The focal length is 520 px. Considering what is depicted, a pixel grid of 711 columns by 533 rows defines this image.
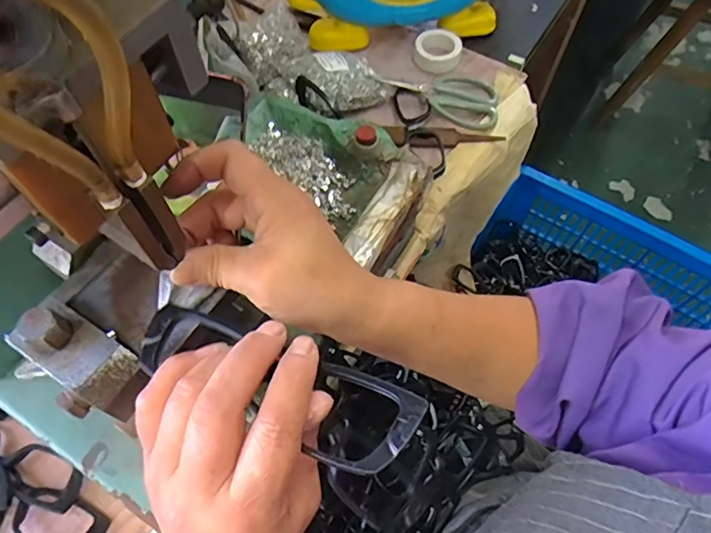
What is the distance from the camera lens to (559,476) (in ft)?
0.900

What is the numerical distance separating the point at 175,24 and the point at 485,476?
0.462 m

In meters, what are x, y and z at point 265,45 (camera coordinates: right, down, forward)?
(-0.101, -0.247, 0.584)

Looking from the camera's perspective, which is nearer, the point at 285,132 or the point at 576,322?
the point at 576,322

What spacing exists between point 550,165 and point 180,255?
4.957 ft

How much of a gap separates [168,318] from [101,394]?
5.1cm

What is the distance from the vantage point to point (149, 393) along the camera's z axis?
0.222 meters

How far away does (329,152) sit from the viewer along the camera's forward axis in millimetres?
485

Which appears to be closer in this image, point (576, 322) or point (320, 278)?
point (320, 278)

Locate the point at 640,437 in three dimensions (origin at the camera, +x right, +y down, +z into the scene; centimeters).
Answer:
(15.1, 9.1, 27.7)

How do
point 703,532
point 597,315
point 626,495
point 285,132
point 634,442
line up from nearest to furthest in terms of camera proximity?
1. point 703,532
2. point 626,495
3. point 634,442
4. point 597,315
5. point 285,132

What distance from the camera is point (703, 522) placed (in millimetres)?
201

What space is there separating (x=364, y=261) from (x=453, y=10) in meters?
0.374

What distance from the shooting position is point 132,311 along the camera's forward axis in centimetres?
28.2

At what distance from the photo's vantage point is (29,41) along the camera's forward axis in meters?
0.159

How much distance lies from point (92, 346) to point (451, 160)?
15.58 inches

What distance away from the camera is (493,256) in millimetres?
974

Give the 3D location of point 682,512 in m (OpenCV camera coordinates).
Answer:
(0.130, 0.098, 0.208)

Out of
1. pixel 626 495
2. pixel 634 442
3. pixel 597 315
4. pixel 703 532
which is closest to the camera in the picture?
pixel 703 532

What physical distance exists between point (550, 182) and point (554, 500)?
0.791 m

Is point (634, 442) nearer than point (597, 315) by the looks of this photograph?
Yes

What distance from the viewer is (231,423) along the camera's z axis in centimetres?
20.3

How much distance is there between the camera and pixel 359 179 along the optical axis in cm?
47.8
